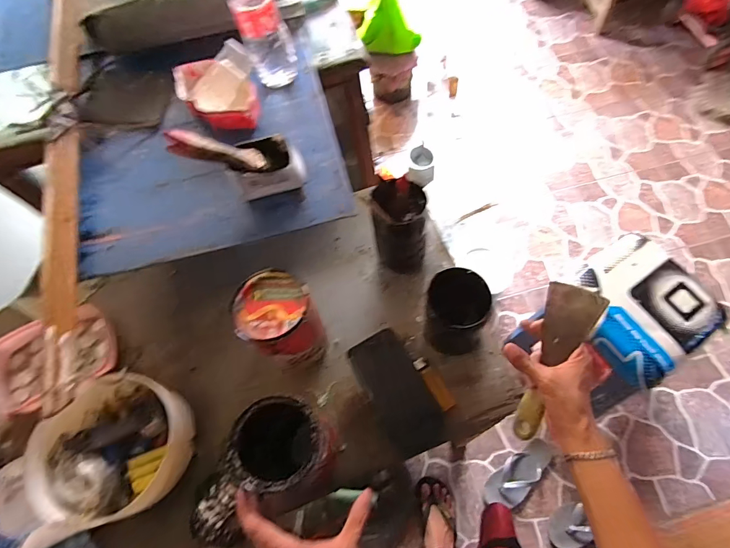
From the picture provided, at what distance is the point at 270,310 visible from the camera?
0.54m

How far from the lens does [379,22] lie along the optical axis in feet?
5.56

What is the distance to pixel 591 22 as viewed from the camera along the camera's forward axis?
6.861 ft

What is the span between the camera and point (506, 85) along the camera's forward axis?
80.31 inches

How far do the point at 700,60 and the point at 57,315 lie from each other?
2.71m

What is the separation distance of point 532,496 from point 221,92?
1.31 m

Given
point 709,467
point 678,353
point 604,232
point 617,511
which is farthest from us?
point 604,232

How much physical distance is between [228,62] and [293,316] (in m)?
0.43

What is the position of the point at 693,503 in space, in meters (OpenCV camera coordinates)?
(0.988, 0.688, 1.135)

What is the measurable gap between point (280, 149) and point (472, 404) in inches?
18.03

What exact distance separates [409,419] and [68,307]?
0.46 m

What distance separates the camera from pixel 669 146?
169.1cm

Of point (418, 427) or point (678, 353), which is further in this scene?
point (678, 353)

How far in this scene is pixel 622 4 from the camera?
2124 millimetres

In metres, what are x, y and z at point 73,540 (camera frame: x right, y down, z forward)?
(-0.366, 0.341, 0.569)

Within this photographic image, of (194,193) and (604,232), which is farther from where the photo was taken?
(604,232)

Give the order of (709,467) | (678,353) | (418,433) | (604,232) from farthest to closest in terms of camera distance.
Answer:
(604,232) > (709,467) > (678,353) > (418,433)

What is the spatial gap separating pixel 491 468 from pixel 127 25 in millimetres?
1371

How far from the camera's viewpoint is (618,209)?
1622mm

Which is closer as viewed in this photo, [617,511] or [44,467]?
[617,511]

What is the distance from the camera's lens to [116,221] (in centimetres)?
63.8

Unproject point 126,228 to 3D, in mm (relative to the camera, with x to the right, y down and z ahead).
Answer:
(-337, -65, 632)

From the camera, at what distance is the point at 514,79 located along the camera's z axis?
2043 millimetres
